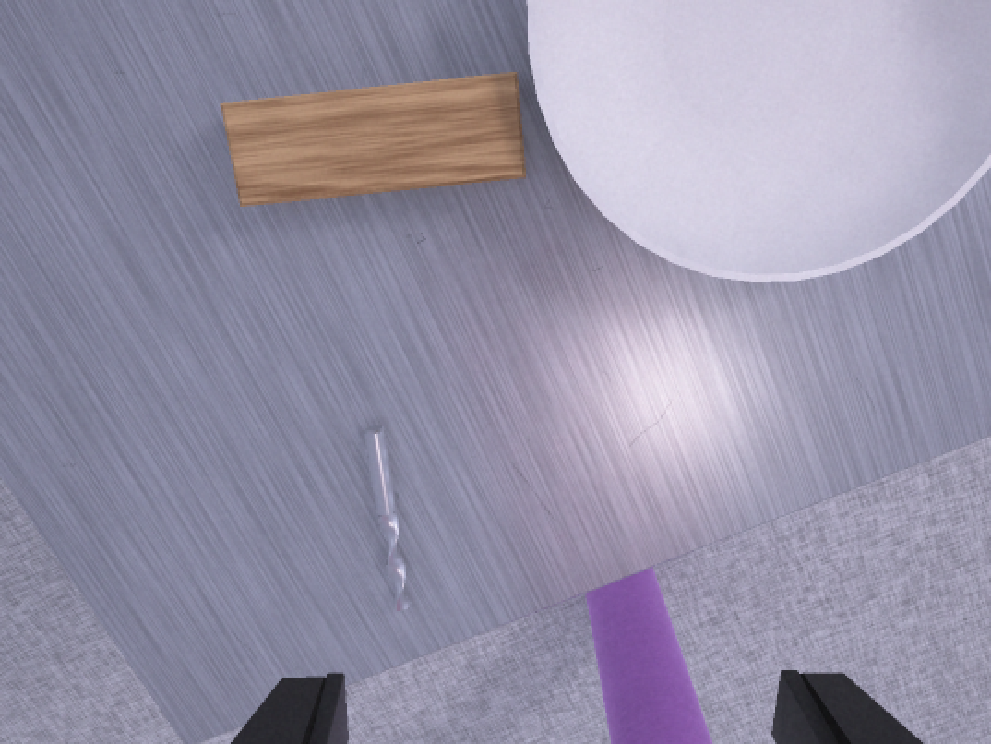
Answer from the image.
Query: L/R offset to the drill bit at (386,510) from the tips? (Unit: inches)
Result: 2.2 in to the left
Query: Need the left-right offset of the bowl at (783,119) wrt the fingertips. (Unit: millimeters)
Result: 115 mm to the right
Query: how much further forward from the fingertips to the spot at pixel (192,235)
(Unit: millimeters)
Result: 295 mm
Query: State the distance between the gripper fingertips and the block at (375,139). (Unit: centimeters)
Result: 27.1 cm
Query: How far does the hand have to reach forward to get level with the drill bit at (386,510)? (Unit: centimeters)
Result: 27.9 cm
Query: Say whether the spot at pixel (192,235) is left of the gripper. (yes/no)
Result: yes
